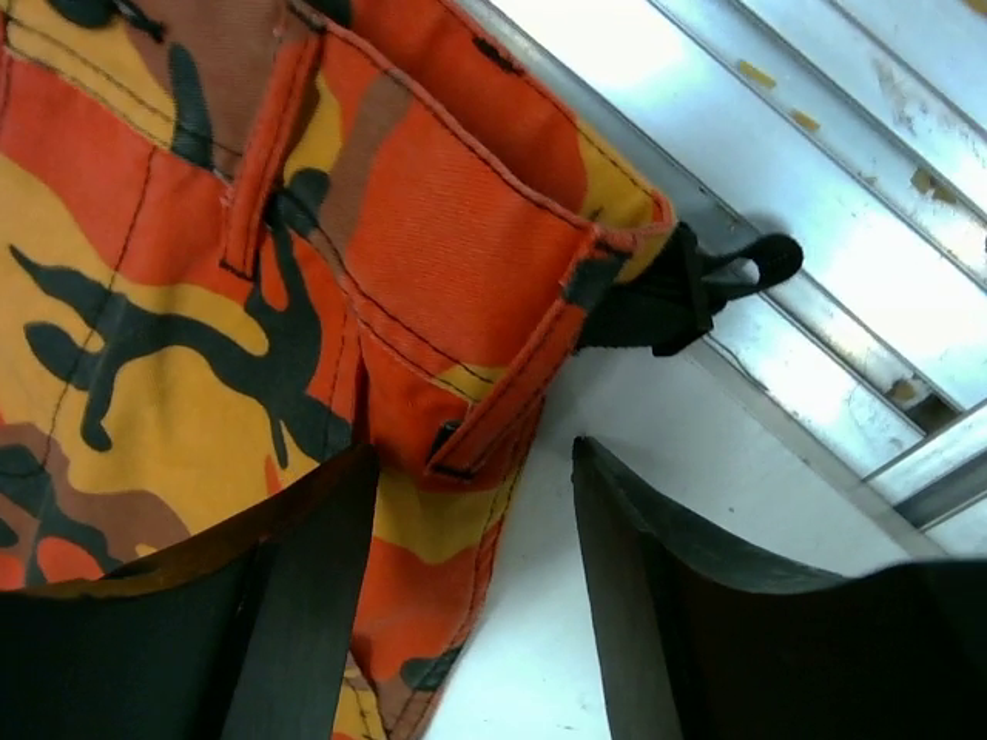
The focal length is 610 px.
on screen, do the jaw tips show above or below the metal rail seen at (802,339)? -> below
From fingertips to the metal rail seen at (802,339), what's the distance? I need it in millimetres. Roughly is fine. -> 80
